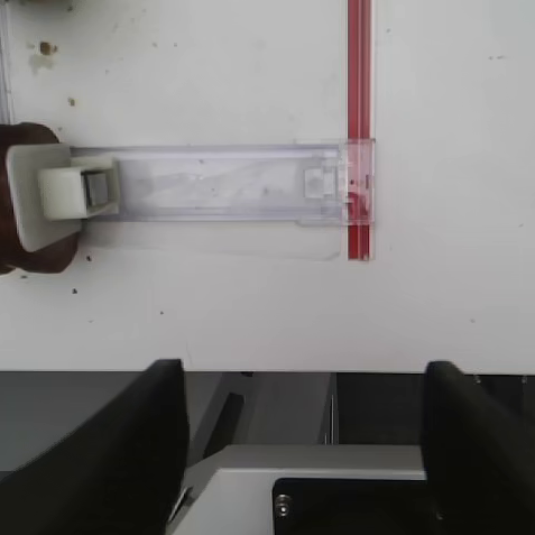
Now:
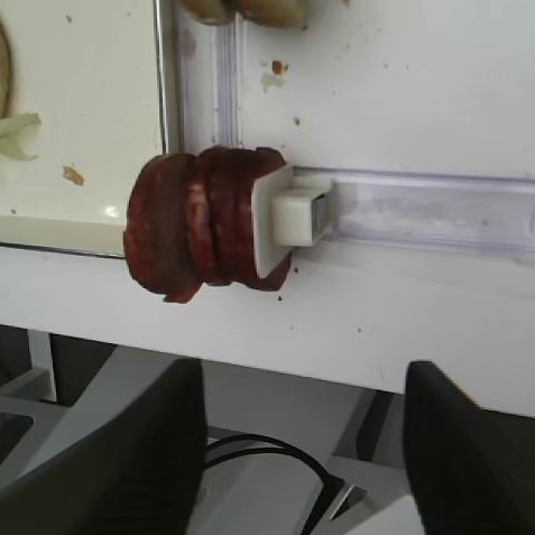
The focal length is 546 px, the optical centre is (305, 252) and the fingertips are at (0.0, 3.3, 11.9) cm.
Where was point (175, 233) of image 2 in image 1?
out of view
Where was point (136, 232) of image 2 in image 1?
out of view
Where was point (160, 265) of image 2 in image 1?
out of view
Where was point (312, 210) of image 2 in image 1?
[85, 181]
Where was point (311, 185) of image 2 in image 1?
[89, 163]
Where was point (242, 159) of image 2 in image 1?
[3, 134]
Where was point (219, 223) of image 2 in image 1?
out of view
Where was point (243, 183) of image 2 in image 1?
[0, 154]
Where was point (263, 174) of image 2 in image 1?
[21, 144]
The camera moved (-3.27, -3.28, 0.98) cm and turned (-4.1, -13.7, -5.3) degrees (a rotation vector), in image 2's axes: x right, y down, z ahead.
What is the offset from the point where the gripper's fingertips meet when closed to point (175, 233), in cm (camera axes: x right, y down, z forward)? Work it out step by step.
Same point in image 1: out of view, so can't triangulate
Estimated depth ≈ 21.2 cm
Right of the camera = (x - centre x) * depth / focal length = (175 - 305) * 21.2 / 546 = -5.0 cm
Down from the camera = (y - centre y) * depth / focal length = (233 - 252) * 21.2 / 546 = -0.7 cm
From the fingertips = (right, down, depth) - fingertips = (-5.0, -0.7, 21.2) - (0.0, 3.3, 11.9) = (-5.0, -4.0, 9.3) cm
Between the fingers? no
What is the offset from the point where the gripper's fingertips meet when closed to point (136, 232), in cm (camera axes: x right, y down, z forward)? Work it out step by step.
Same point in image 1: out of view, so can't triangulate
Estimated depth ≈ 19.8 cm
Right of the camera = (x - centre x) * depth / focal length = (136 - 305) * 19.8 / 546 = -6.1 cm
Down from the camera = (y - centre y) * depth / focal length = (232 - 252) * 19.8 / 546 = -0.7 cm
From the fingertips = (right, down, depth) - fingertips = (-6.1, -0.7, 19.8) - (0.0, 3.3, 11.9) = (-6.1, -4.0, 7.9) cm
Between the fingers? no
